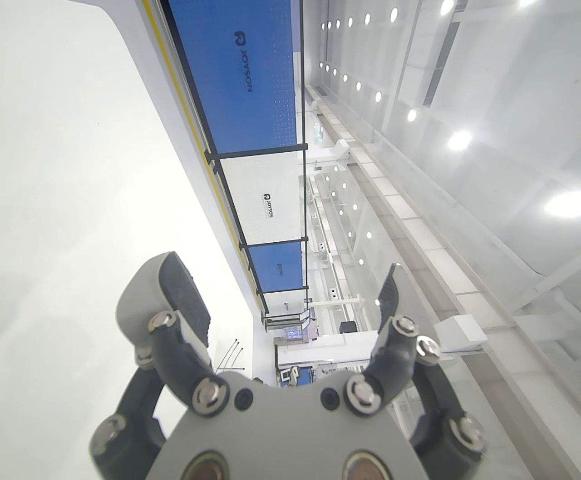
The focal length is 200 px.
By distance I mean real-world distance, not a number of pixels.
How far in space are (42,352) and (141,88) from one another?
0.325 meters

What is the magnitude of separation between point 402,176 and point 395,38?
243.6 cm

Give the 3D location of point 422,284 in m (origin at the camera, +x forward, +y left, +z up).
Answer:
(3.543, -2.470, -0.777)

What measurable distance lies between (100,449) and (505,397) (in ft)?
13.211

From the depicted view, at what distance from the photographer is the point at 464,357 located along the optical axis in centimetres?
283.5

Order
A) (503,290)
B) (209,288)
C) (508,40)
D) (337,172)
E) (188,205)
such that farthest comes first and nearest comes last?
(337,172) > (503,290) > (508,40) > (209,288) > (188,205)

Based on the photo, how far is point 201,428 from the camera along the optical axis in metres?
0.054

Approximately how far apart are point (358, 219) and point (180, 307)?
18.298ft

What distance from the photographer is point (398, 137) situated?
13.028 feet

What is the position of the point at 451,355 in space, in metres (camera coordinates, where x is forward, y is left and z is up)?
(2.691, -2.270, -1.525)

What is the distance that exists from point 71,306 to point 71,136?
15.7 centimetres

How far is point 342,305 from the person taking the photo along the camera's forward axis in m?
4.676

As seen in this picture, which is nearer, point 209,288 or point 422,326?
point 422,326

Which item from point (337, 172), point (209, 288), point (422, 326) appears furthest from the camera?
point (337, 172)

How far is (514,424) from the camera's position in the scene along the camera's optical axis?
2.343 metres

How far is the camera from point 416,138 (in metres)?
3.531

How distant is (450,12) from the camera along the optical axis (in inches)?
105.46

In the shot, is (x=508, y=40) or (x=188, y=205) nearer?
(x=188, y=205)

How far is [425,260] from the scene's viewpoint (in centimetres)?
325.6

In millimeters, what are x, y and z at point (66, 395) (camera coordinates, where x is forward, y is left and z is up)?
(181, 192, -138)

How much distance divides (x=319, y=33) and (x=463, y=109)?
568.0 centimetres

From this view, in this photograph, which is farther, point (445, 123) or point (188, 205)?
point (445, 123)

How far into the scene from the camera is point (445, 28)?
2.760 meters
